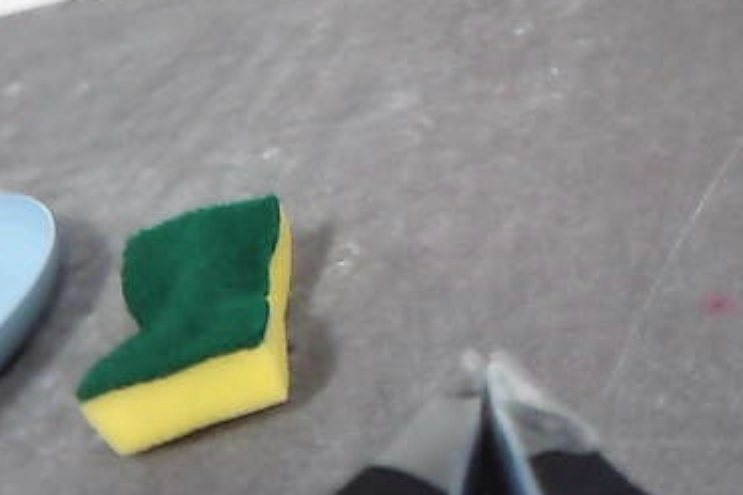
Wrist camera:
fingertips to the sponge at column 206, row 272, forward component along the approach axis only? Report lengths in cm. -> 19.9
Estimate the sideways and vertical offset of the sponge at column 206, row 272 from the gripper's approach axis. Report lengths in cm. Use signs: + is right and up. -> -10.7, -7.6
